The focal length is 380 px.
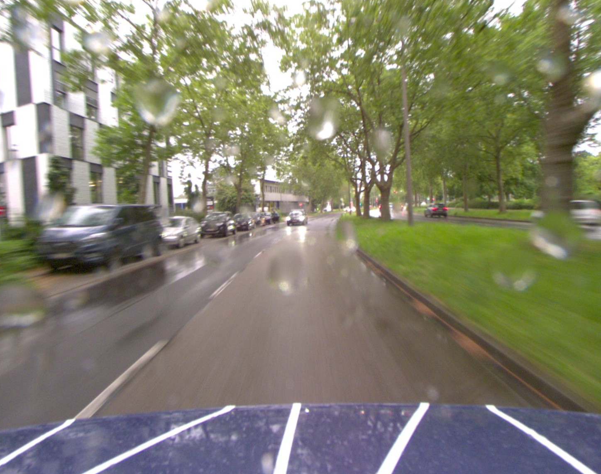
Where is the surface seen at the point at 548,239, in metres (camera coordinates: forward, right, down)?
(7.41, 4.82, 0.04)

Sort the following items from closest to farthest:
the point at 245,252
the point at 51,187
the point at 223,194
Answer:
the point at 245,252, the point at 51,187, the point at 223,194

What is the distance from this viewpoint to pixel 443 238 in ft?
35.0

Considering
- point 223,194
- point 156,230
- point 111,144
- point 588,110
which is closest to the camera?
point 588,110

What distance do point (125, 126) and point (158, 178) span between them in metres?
26.6

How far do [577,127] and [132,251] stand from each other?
12.0 meters

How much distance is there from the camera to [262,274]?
33.2 ft

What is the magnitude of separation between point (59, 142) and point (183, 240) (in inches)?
704

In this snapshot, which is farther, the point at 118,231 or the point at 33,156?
the point at 33,156

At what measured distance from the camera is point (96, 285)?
941cm

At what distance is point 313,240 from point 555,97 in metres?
11.0

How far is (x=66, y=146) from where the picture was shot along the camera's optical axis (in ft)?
93.7

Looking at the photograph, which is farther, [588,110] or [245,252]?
[245,252]

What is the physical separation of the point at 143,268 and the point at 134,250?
2.12ft

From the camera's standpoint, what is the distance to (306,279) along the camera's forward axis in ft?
30.1

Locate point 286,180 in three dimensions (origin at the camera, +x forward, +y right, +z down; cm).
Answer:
(7730, -291, -1178)

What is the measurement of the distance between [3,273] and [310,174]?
68995mm

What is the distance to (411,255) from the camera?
854cm

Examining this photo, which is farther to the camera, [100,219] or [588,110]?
[100,219]

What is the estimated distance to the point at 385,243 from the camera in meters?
11.7

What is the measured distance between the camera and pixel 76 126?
2970 cm

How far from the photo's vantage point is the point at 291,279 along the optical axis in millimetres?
9223

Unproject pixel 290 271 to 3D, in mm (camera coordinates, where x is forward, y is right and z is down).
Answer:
(10700, -290, 947)
